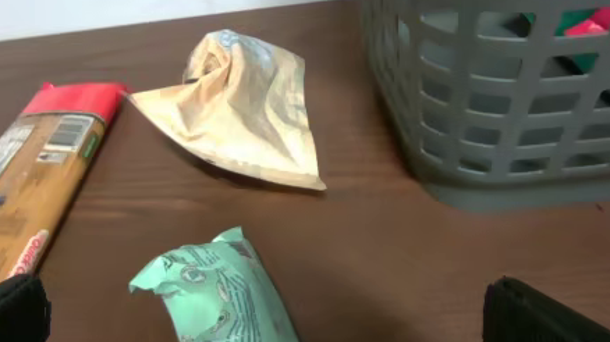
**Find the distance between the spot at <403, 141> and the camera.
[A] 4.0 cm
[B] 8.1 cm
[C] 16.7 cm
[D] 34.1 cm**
[D]

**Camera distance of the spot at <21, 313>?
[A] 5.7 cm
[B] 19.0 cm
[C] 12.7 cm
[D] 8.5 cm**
[D]

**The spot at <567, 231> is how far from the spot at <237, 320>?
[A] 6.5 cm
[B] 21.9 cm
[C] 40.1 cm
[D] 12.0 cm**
[B]

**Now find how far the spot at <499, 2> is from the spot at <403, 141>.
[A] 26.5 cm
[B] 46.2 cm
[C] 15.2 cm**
[C]

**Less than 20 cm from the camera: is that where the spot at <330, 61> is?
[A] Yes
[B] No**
[B]

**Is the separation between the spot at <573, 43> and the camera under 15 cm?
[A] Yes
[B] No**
[B]

